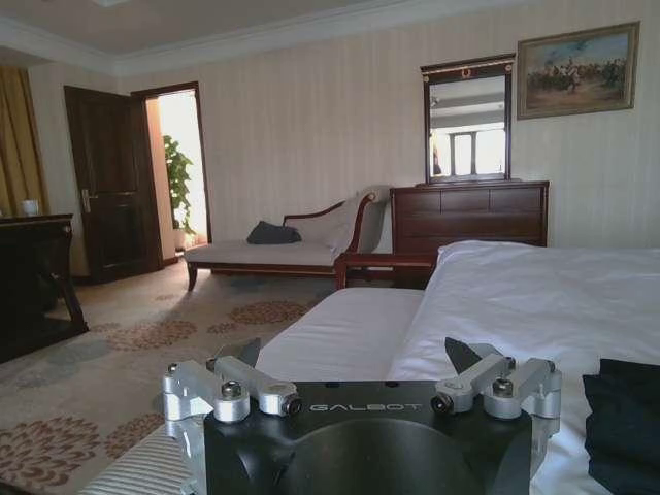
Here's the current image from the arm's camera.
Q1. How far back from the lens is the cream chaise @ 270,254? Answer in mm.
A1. around 3422 mm

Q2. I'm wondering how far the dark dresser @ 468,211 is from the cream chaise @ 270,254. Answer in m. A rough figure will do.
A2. around 1.62 m

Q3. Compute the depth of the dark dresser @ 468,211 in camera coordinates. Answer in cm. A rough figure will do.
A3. around 310 cm

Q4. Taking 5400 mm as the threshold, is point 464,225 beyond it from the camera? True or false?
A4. false

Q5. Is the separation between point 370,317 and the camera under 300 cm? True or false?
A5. true

